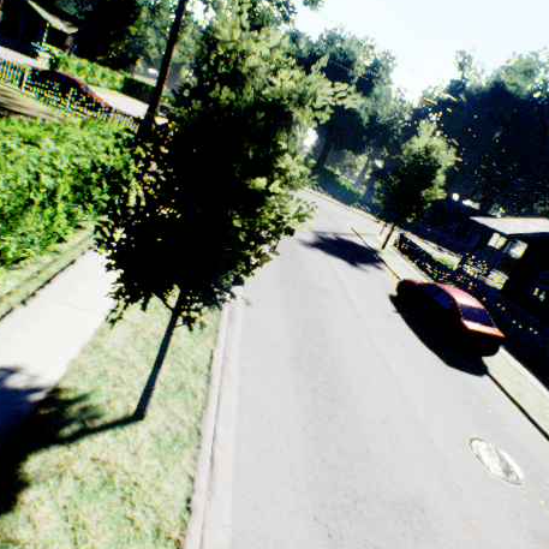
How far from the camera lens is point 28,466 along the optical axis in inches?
166

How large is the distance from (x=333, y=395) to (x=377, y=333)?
4.41m

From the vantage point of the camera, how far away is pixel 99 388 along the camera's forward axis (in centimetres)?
545

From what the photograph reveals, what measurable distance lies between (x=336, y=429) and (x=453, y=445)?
2.81 meters

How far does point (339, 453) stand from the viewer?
622cm

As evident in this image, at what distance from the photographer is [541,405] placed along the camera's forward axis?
36.9 feet

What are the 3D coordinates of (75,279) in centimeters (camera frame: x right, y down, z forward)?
(-367, 6, 760)

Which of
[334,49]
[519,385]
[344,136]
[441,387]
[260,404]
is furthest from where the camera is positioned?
[344,136]

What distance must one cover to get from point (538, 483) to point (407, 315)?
7359 millimetres

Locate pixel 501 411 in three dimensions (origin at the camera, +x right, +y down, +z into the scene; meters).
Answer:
(6.14, 3.66, 10.03)

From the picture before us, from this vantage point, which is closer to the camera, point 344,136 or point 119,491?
point 119,491

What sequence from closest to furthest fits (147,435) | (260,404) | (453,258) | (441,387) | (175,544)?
1. (175,544)
2. (147,435)
3. (260,404)
4. (441,387)
5. (453,258)

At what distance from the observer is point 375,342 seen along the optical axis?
10.8 meters

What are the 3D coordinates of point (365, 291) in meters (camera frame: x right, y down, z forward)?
(3.71, 0.64, 15.08)

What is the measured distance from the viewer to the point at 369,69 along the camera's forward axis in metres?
59.2

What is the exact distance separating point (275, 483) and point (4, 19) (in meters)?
64.0

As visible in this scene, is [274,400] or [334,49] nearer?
[274,400]

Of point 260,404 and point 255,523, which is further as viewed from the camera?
point 260,404

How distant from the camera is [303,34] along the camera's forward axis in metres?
62.9

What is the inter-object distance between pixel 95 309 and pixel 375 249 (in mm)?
20010

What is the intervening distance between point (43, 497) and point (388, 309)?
39.6 feet

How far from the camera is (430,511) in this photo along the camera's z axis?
5.83 metres

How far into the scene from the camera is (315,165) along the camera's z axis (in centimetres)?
6606
